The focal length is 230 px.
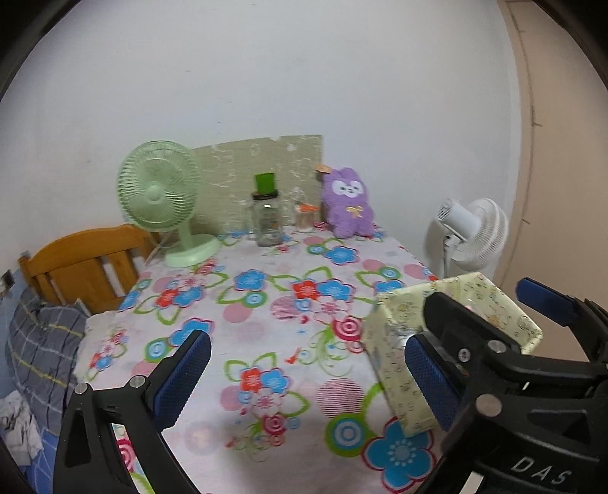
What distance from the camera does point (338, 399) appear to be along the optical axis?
0.822ft

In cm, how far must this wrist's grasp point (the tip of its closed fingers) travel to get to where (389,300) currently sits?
17.0

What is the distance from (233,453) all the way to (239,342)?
6.96 inches

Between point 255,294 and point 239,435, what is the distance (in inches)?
10.71

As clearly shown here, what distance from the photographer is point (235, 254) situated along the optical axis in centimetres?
58.9

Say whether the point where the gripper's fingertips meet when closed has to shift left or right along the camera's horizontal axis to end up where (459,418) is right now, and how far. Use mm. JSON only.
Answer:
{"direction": "right", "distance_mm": 38}

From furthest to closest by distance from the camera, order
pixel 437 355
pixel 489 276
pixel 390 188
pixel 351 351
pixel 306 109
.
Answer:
pixel 489 276 → pixel 390 188 → pixel 306 109 → pixel 351 351 → pixel 437 355

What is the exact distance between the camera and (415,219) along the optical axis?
2.728 ft

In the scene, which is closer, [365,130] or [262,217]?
[262,217]

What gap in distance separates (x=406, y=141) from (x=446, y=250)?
41.1 centimetres

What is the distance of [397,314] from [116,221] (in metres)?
0.860

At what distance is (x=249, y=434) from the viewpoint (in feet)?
0.692

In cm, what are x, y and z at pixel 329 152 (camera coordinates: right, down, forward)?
(7.1, -34.7, 65.9)

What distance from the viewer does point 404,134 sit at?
65.8 cm

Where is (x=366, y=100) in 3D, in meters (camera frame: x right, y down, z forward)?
(0.187, -0.519, 0.585)

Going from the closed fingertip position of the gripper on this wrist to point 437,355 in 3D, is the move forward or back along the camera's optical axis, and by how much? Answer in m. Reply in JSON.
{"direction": "back", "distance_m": 0.046}

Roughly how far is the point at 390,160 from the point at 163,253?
78.9 centimetres

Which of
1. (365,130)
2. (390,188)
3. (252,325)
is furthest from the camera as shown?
(390,188)

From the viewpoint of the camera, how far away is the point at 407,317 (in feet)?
0.946

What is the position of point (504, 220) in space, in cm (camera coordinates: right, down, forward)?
(67.8, -15.2, 57.4)

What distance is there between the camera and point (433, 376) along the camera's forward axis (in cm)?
7.8

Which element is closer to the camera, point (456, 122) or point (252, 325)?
point (252, 325)

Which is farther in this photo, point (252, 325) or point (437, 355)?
point (252, 325)

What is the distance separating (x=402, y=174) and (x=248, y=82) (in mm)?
588

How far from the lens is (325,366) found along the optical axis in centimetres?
29.7

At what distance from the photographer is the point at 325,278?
1.560 feet

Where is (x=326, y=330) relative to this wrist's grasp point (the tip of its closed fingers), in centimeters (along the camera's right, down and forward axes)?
(3.1, 6.7, 22.3)
